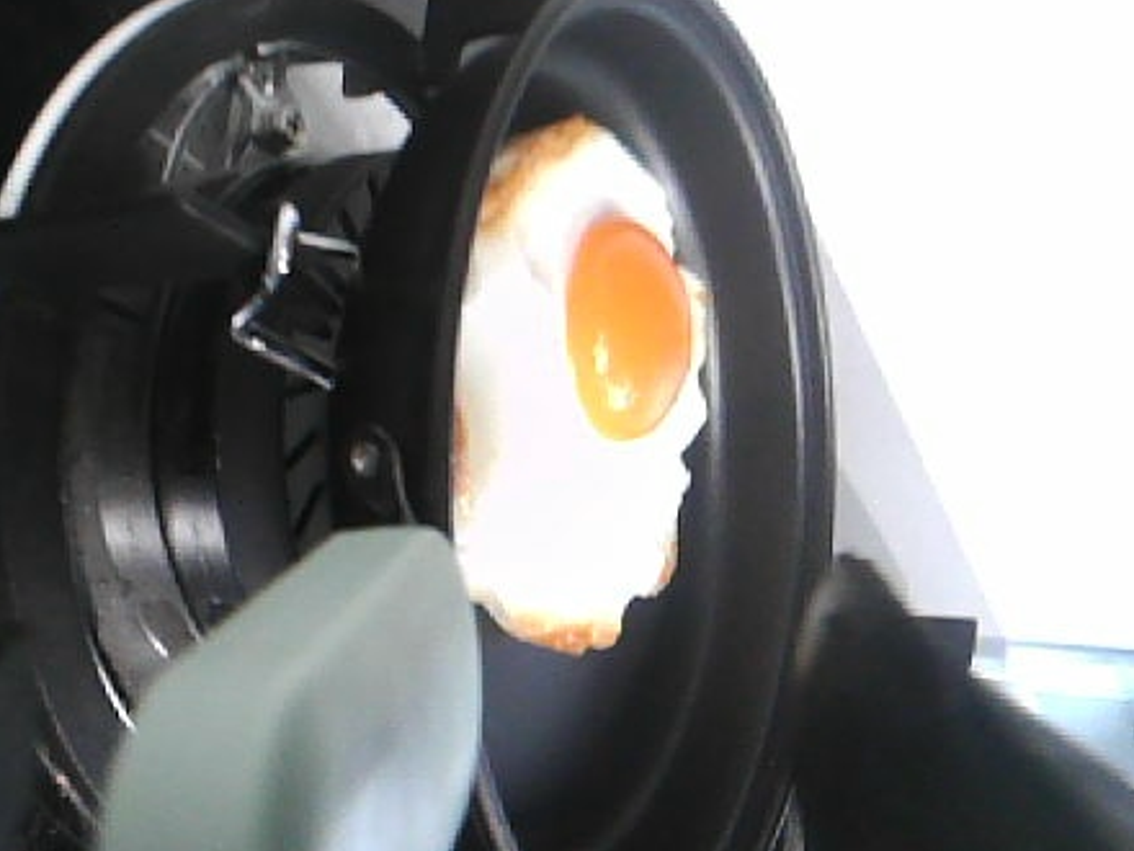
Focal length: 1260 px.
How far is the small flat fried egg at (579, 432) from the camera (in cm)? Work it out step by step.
Actual size: about 9.7 cm
Endpoints: (574, 653), (588, 120)
Size in the image = sqrt((588 - 574)^2 + (653 - 120)^2) = 533 px
Distance = focal length * actual size / size in the image = 1260 * 9.7 / 533 = 22.9 cm
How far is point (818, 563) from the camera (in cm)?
28.5
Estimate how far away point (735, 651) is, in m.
0.278
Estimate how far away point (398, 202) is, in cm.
17.6
